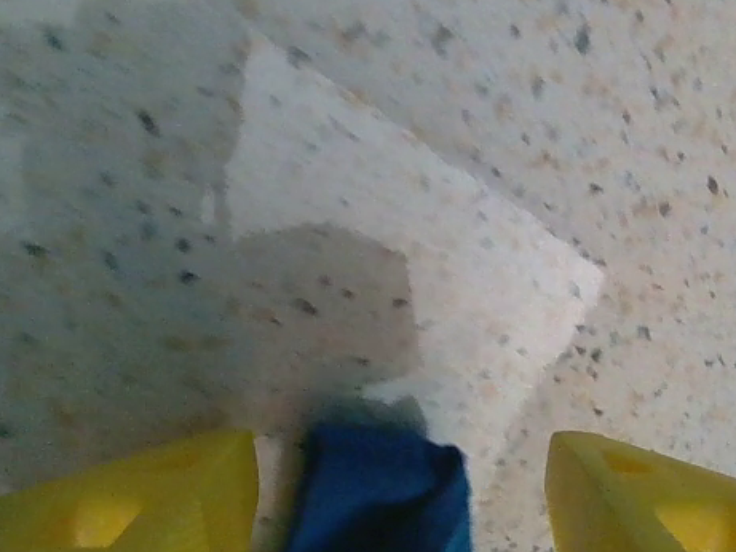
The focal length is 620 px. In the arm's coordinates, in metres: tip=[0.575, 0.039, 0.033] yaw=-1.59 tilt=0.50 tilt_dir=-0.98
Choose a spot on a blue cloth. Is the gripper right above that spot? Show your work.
Blue cloth: pixel (380, 541)
Going straight down, the gripper lands at: (364, 416)
Gap right in the image ≈ -0.001 m
Gap up in the image ≈ -0.019 m
Image right, in the arm's axes = (cos(yaw), sin(yaw)) = (cos(-1.59), sin(-1.59)) = (-0.019, -1.000)
Image up, in the arm's axes = (-sin(yaw), cos(yaw)) = (1.000, -0.019)
Move = gap right · image right + gap up · image up = -0.001 · (-0.019, -1.000) + (-0.019) · (1.000, -0.019) = (-0.019, 0.001) m
New position = tip + move = (0.575, 0.039) + (-0.019, 0.001) = (0.556, 0.040) m
Distance to move = √((-0.019)² + 0.001²) = 0.019 m
Lined up (within 0.02 m)? 0.019 < 0.02, so yes
